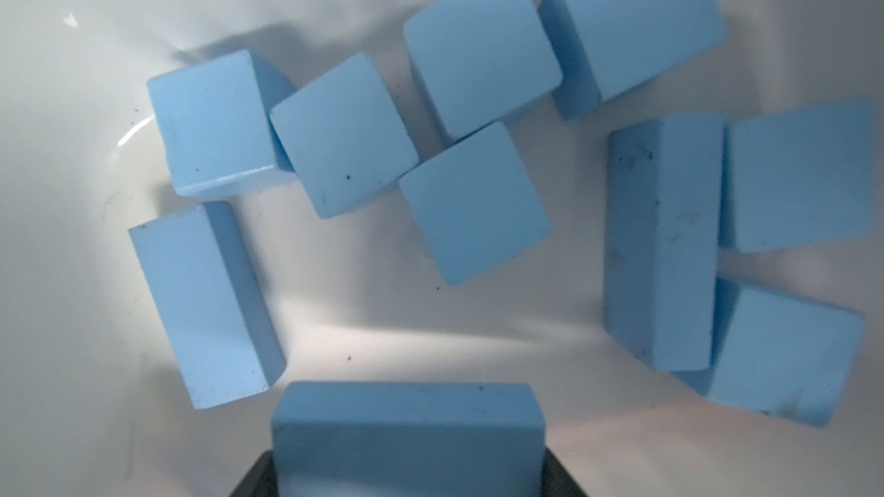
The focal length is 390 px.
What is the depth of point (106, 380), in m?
0.130
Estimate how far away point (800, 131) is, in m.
0.090
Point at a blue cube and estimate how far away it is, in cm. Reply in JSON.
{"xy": [484, 63], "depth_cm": 9.5}
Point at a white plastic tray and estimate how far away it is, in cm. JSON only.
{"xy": [50, 461], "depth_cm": 10.7}
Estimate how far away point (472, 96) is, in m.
0.096
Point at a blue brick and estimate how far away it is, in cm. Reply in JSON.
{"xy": [388, 456], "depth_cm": 8.3}
